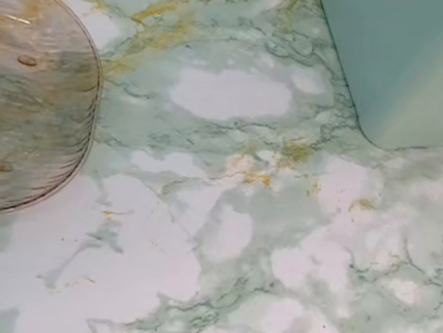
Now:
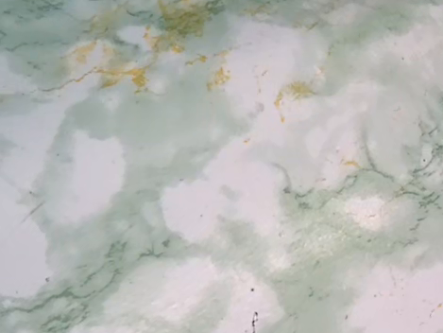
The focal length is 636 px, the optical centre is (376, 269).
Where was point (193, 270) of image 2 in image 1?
[287, 305]
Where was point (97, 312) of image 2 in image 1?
[224, 320]
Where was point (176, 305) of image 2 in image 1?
[273, 326]
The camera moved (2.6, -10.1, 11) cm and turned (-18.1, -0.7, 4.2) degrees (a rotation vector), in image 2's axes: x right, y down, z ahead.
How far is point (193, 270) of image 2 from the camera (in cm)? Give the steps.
In image 1: (287, 305)
Lens distortion: small
With the camera's turn undone = (287, 305) rotated by (18.1, 0.7, -4.2) degrees = (288, 107)
Parallax in y = 107 − 270 = -163 px
Pixels from centre = 107 − 269 = -162 px
Depth = (focal length × move down − pixels from centre × move ahead) / parallax = (636 × (-10.1) − (-162) × 11) / (-163) = (-6423.6 − (-1782)) / (-163) = -4641.6 / (-163) = 28.5 cm
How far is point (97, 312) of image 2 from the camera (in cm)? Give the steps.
In image 1: (224, 320)
Lens distortion: small
With the camera's turn undone = (224, 320) rotated by (18.1, 0.7, -4.2) degrees = (226, 128)
Parallax in y = 128 − 312 = -184 px
Pixels from centre = 128 − 269 = -141 px
Depth = (focal length × move down − pixels from centre × move ahead) / parallax = (636 × (-10.1) − (-141) × 11) / (-184) = (-6423.6 − (-1551)) / (-184) = -4872.6 / (-184) = 26.5 cm
